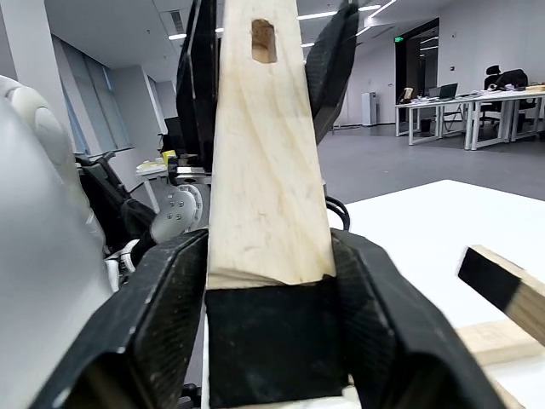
- What margin of depth does point (189, 192) have over point (215, 334)?
- Roughly 163 mm
- What margin of depth does point (481, 353) have over point (234, 183)?
- Roughly 147 mm
- What margin of depth does point (203, 107) have over point (227, 211)?
- Roughly 20 mm
- How much distance separates the camera from point (261, 83)?
- Roughly 104 mm
- Roughly how far is point (234, 183) from point (215, 334) in the actual scene?
- Roughly 47 mm
